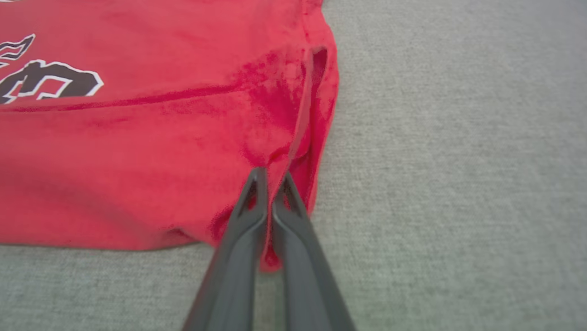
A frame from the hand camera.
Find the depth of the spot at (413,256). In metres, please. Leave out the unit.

0.102

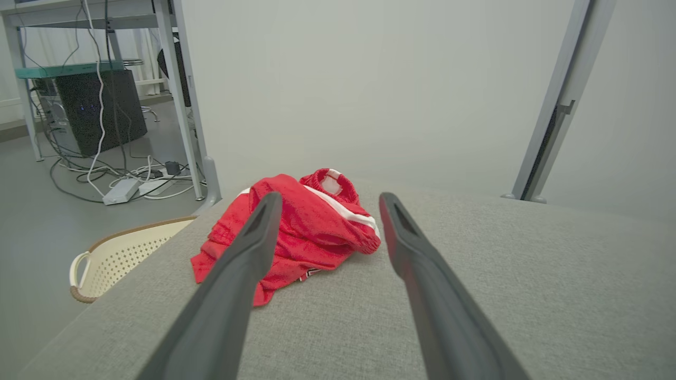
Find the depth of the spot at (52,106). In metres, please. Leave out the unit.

1.342

